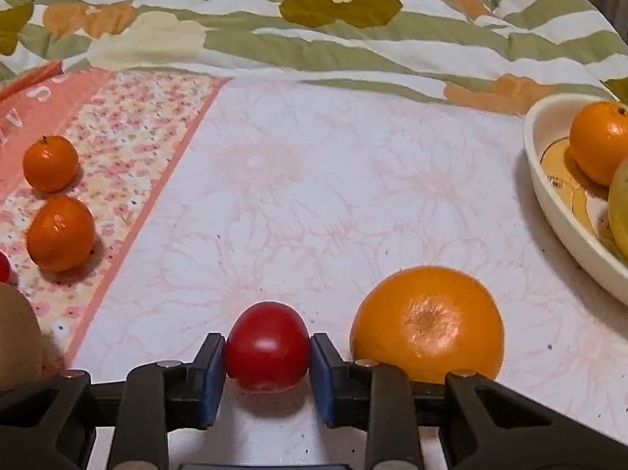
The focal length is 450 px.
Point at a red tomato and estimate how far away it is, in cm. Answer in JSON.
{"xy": [267, 353], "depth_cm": 12.9}
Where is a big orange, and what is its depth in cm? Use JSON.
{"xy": [429, 321], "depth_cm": 14.0}
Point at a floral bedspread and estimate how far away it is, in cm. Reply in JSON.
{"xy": [316, 183], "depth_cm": 25.0}
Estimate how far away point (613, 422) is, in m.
0.14
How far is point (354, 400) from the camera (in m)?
0.10
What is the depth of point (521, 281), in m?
0.20
